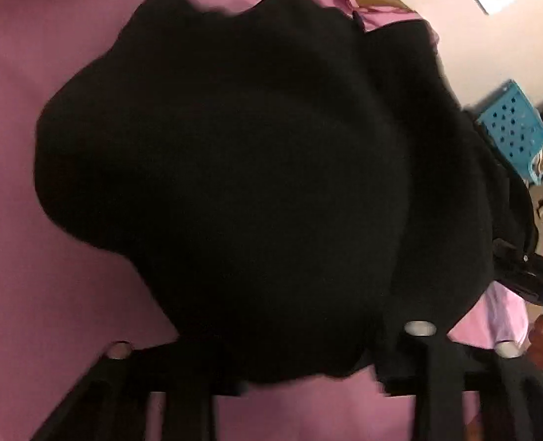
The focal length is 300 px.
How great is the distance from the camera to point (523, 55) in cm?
52.0

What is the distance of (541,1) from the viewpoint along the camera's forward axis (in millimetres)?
342

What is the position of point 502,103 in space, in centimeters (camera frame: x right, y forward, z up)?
(66.9, 66.2, 33.5)

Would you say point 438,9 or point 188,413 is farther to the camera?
point 438,9

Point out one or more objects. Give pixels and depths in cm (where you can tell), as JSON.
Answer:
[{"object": "blue basket", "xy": [512, 125], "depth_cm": 64.4}, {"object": "pink bed sheet", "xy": [15, 223]}, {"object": "black garment", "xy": [233, 174]}]

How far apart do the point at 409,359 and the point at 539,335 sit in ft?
1.08

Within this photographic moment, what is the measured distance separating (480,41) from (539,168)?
0.46m

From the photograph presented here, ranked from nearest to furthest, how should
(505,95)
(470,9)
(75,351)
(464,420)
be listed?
(464,420), (75,351), (470,9), (505,95)

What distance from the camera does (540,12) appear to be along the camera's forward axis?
372 mm

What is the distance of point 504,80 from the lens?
62.4cm

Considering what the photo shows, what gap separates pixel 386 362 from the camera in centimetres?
7.1

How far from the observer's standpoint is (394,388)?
67 mm

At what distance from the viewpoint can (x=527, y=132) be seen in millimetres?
606

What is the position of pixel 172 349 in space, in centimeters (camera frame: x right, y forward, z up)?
(-2.7, 7.3, -3.4)

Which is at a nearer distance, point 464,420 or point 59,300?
point 464,420

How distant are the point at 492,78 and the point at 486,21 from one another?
244 millimetres

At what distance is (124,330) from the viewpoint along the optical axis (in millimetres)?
110

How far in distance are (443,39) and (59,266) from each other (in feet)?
2.38
